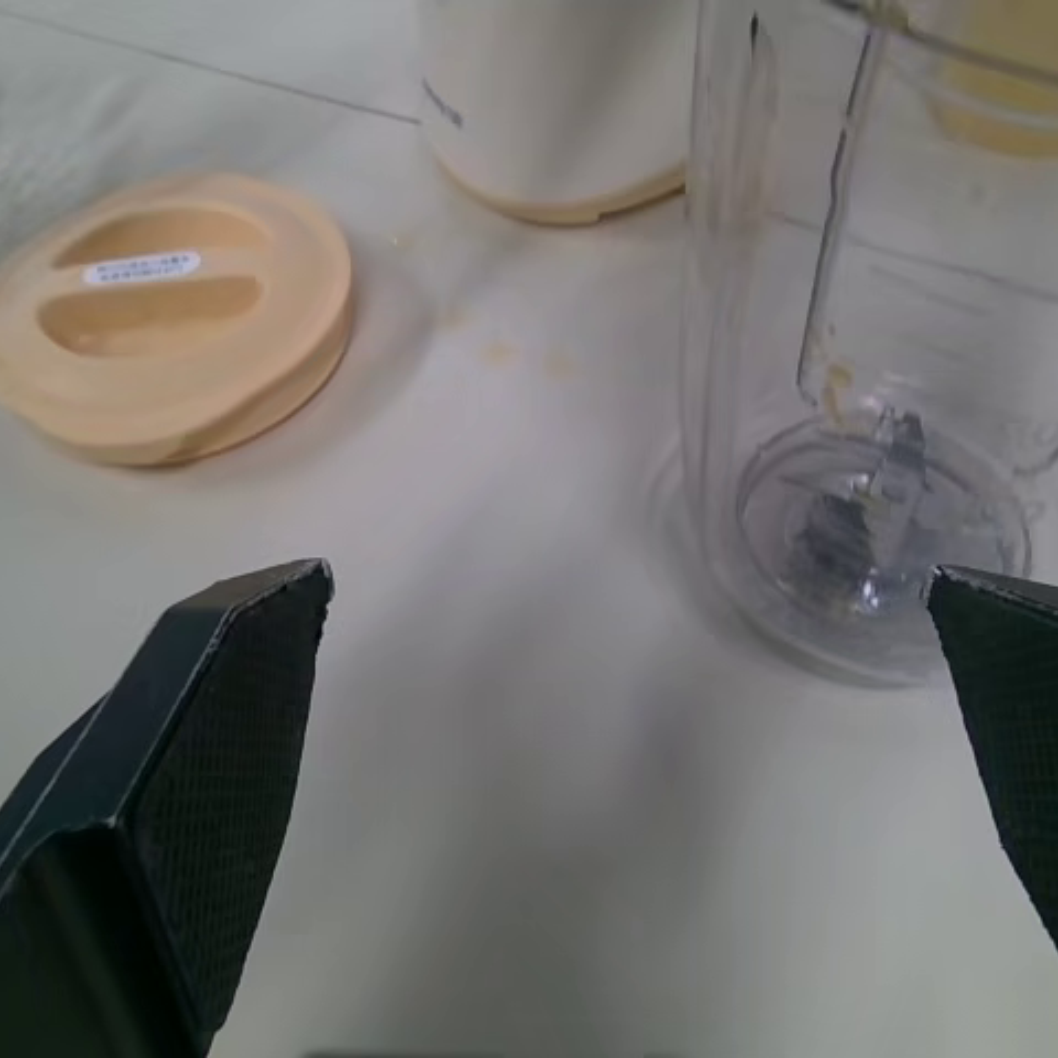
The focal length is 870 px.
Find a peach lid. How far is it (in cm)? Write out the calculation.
Position in the image: (177, 318)
Opposite edges: (23, 418), (329, 218)
Apparent size = sqrt((329 - 23)^2 + (418 - 218)^2) = 366 px
True size: about 12.2 cm
Depth = focal length * true size / apparent size = 870 * 12.2 / 366 = 29.0 cm
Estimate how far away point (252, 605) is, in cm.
7.9
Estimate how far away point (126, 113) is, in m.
0.37
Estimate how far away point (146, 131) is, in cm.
36.4
